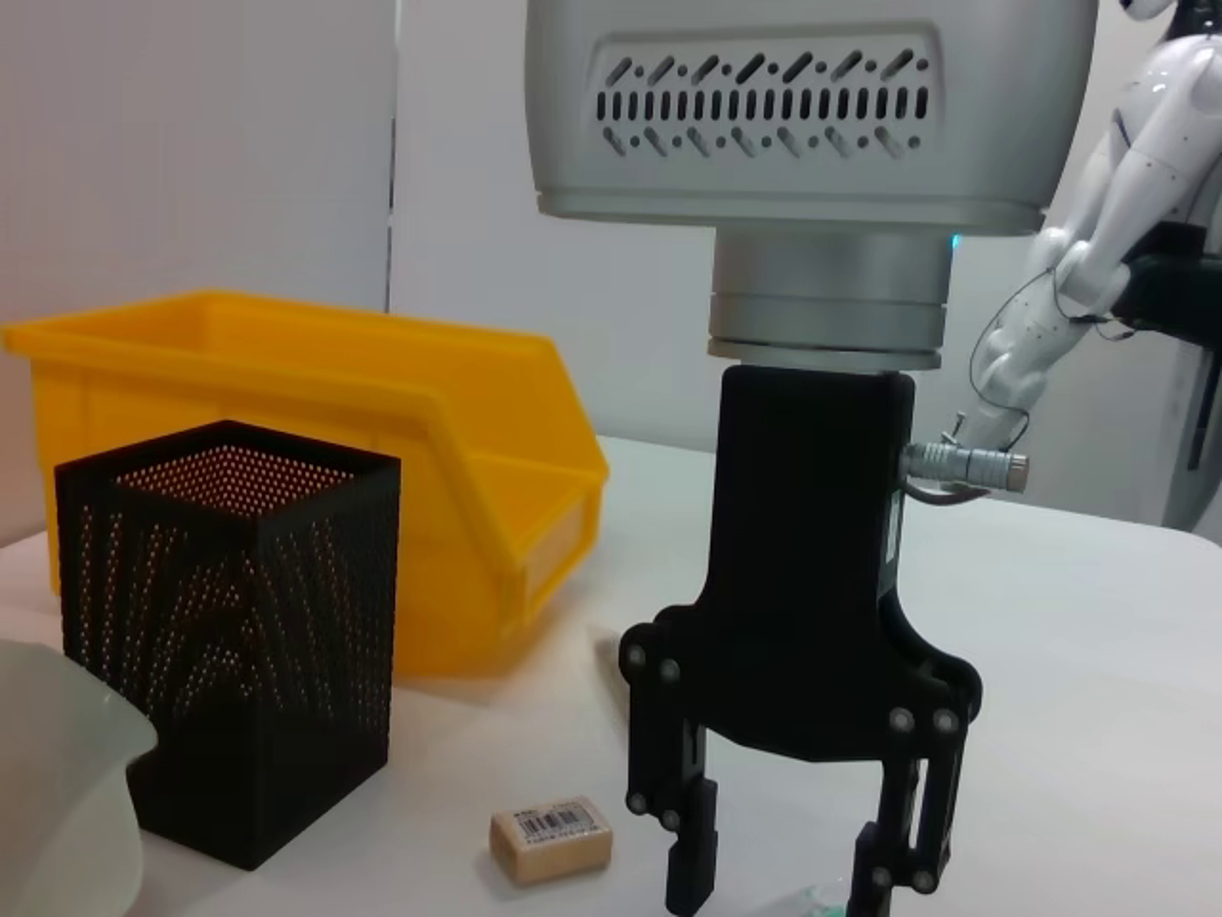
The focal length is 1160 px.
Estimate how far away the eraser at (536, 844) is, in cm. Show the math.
True size ≈ 3.6 cm
Edges: (491, 853), (609, 830)
Apparent size = √((609 - 491)² + (853 - 830)²) = 120 px
Depth = focal length · true size / apparent size = 1160 · 3.6 / 120 = 34.8 cm
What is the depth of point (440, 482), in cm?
42.6
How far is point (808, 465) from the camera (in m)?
0.230
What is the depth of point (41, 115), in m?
0.535
